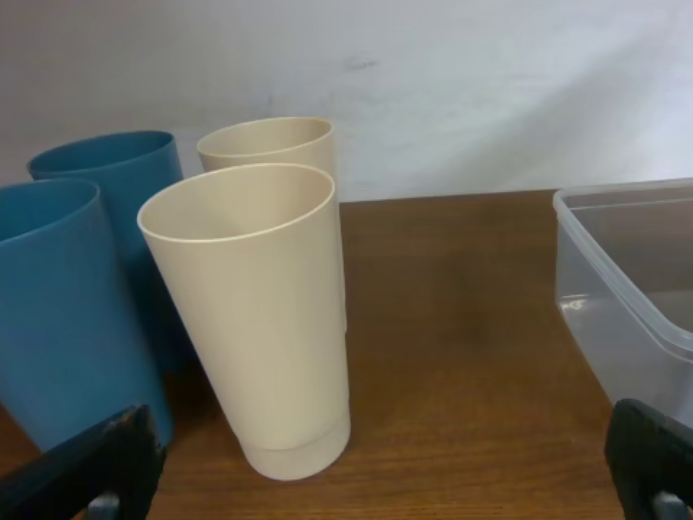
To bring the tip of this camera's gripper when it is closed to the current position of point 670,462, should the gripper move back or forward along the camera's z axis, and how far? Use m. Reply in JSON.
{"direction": "back", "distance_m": 0.024}

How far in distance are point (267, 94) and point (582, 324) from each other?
1.451 ft

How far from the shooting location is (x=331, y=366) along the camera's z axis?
0.248 metres

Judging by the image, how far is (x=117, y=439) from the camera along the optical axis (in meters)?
0.085

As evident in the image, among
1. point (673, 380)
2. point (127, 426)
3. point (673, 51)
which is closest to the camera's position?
point (127, 426)

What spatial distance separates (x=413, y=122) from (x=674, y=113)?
0.325 meters

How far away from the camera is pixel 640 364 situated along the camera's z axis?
0.248m

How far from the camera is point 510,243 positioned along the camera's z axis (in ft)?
1.611

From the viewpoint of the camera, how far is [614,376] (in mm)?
287

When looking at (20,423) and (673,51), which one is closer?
(20,423)

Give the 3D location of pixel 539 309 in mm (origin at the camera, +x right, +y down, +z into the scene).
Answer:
(165, 43, 387)

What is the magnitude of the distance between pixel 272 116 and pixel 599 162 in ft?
1.396

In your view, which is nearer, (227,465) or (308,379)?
(308,379)

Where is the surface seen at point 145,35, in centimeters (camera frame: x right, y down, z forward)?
(-23.0, -25.9, 55.9)

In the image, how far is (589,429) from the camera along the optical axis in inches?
11.02

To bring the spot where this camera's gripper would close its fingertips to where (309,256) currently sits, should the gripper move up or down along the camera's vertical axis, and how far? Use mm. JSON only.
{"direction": "up", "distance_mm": 36}

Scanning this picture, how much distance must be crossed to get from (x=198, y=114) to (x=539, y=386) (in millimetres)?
505

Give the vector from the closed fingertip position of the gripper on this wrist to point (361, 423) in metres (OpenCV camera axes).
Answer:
(0.003, 0.074, 0.215)

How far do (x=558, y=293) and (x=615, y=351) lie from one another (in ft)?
0.351

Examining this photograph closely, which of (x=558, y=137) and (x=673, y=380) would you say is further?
(x=558, y=137)

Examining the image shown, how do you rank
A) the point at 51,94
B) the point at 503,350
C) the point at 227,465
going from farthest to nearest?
the point at 51,94 → the point at 503,350 → the point at 227,465

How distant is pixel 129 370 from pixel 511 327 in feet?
0.901

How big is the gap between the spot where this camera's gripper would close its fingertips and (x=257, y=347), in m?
0.133

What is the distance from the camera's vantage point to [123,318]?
0.875ft

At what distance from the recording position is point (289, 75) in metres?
0.567

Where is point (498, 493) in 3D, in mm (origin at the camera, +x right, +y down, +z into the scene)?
(85, 130, 253)

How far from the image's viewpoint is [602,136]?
0.566 metres
